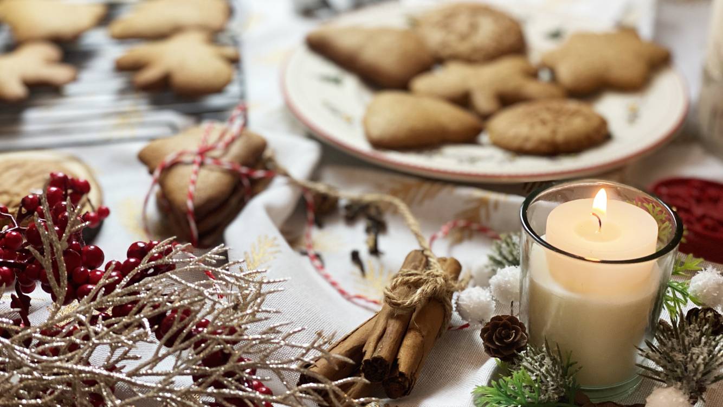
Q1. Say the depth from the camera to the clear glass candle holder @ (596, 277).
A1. 18.0 inches

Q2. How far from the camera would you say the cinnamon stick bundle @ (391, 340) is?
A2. 19.2 inches

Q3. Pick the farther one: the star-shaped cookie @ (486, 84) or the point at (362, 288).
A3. the star-shaped cookie @ (486, 84)

